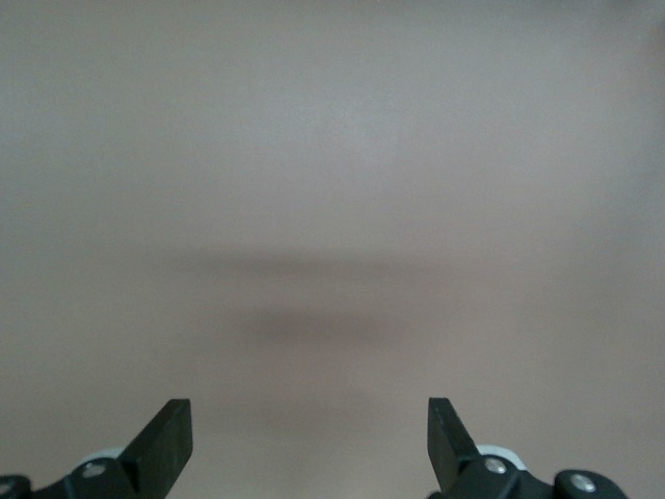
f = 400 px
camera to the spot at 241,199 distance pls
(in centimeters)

53.0 cm

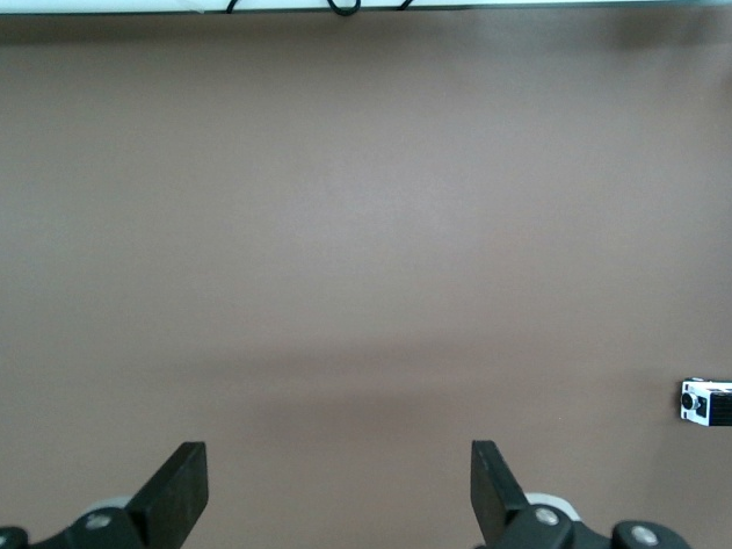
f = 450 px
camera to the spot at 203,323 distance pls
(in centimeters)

57.1 cm

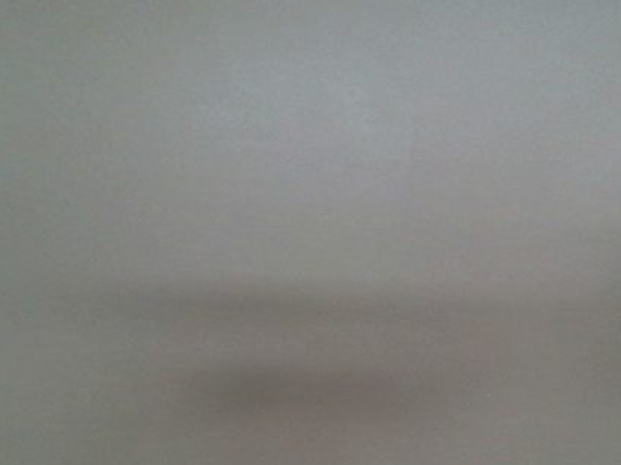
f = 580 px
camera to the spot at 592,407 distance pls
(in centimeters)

56.0 cm

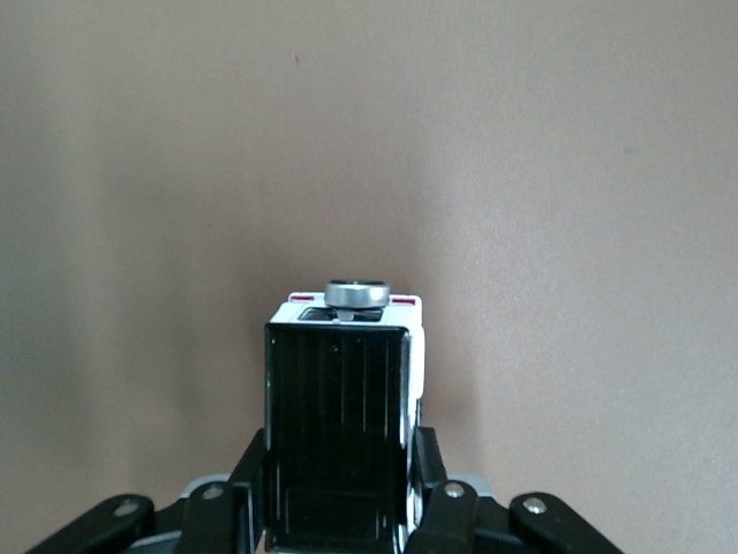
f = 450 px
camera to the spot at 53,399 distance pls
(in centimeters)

18.5 cm

